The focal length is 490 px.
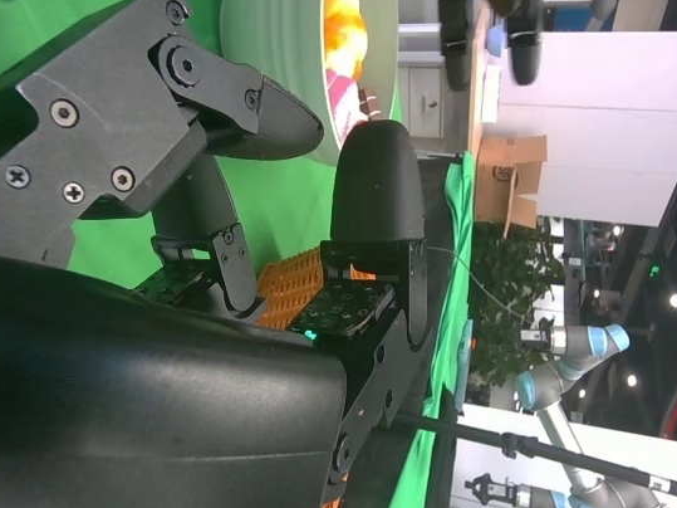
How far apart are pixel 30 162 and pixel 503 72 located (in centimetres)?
273.8

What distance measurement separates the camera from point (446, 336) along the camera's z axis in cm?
116.3

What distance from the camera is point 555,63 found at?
2.375 meters

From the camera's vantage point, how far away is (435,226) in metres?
1.262

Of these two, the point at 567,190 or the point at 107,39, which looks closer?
the point at 107,39

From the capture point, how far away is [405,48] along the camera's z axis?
90.49 inches

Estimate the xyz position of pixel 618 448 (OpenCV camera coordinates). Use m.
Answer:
(1.119, 0.776, 1.907)

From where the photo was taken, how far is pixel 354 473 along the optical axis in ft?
2.879

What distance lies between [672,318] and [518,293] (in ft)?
6.816

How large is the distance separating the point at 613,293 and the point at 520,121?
13.977 feet

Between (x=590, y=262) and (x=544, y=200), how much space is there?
132.87 inches

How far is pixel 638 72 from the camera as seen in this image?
2.270 meters

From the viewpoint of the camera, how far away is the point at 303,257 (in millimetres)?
424

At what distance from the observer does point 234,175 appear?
38.7 centimetres

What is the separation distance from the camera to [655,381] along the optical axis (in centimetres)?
561.0

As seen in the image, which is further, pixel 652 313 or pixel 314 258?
pixel 652 313

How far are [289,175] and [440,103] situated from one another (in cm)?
210.8

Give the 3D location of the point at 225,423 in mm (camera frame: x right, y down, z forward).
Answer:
(-18, 28, 80)

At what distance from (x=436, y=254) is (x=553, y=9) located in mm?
2288

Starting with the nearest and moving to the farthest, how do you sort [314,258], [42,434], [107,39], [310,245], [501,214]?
1. [42,434]
2. [107,39]
3. [314,258]
4. [310,245]
5. [501,214]

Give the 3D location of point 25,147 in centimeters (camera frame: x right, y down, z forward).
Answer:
(-5.3, -1.8, 8.3)

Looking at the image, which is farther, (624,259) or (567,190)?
(624,259)

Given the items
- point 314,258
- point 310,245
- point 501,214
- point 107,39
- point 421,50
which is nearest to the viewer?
point 107,39
